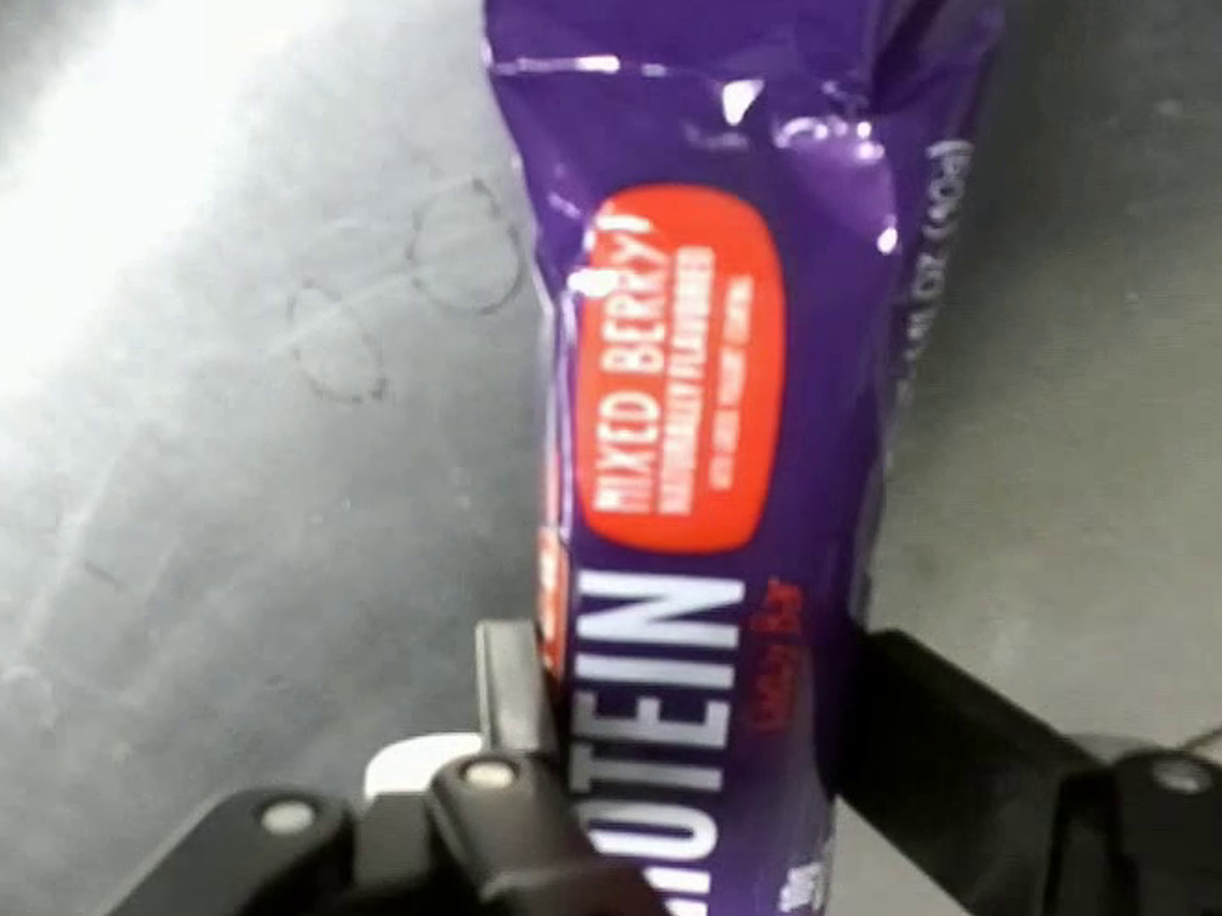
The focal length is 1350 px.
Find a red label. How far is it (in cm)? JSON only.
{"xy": [685, 295], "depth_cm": 12.5}
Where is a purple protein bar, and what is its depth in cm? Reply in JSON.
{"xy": [742, 45], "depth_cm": 11.6}
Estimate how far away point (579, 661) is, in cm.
14.3
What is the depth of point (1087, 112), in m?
0.16
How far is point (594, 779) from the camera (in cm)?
14.8
